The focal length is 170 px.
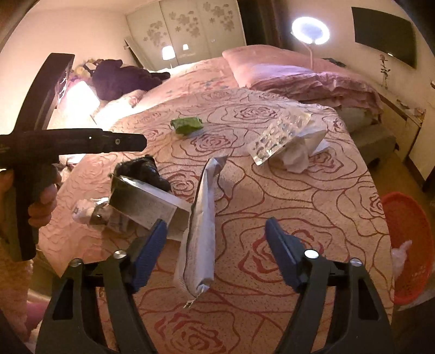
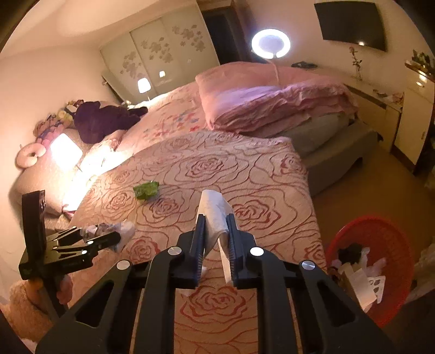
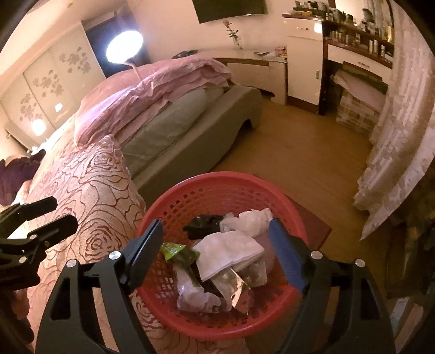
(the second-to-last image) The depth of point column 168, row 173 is 374 mm.
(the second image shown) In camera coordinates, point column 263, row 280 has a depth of 55 mm.
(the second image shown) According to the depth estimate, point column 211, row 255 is 212 mm from the camera.
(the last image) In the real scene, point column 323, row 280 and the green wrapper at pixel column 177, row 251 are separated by 172 mm, point to point.
